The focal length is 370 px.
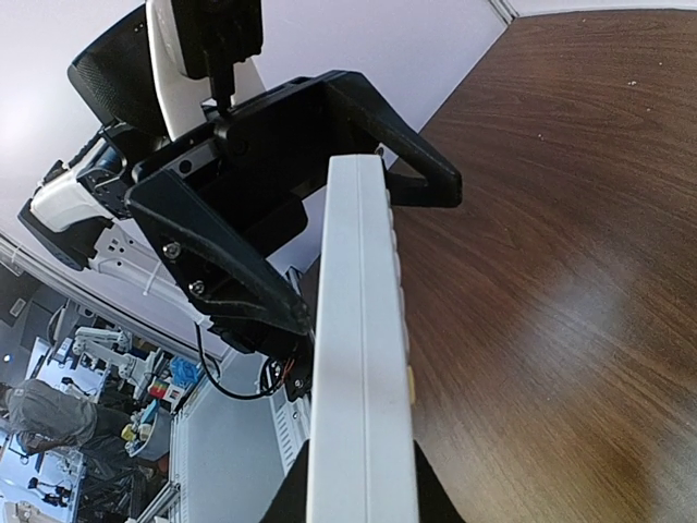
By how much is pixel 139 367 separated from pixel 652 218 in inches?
59.88

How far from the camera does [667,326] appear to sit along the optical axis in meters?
0.20

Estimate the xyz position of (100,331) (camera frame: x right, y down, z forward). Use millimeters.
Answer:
(-945, 271, 1140)

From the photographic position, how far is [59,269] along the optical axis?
58.5cm

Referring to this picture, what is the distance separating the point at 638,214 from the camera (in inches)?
10.15

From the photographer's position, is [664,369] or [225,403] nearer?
[664,369]

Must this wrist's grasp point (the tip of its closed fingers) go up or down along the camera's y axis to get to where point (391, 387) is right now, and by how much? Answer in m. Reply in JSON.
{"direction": "up", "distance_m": 0.030}

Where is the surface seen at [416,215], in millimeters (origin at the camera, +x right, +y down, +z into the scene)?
(90, -63, 520)

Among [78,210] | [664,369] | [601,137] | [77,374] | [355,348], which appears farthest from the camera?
[77,374]

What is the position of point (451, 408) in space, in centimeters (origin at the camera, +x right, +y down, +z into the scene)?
(9.1, 13.8, 31.6)

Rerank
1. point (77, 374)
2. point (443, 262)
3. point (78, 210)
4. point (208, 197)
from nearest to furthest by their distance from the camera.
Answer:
point (208, 197), point (78, 210), point (443, 262), point (77, 374)

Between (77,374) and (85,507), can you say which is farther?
(77,374)

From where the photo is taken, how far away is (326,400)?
66 mm

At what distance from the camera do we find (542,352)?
0.905 feet

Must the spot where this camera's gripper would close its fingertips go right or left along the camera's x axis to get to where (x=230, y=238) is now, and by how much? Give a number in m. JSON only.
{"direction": "left", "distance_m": 0.038}

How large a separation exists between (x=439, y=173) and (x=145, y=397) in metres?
1.49

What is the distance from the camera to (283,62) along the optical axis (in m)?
0.57

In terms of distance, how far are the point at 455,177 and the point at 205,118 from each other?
4.44 inches

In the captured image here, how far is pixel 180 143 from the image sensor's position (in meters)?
0.14

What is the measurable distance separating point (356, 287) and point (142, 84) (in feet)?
0.57

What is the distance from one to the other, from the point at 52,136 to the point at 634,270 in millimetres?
846

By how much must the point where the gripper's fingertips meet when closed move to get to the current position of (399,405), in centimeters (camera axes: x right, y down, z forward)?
(0.7, -2.7, -2.7)

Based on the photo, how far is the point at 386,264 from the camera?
91mm

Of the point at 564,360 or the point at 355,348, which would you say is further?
the point at 564,360

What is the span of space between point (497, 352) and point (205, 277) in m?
0.27

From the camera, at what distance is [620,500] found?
0.540 feet

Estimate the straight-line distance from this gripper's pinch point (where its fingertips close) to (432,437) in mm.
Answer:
258
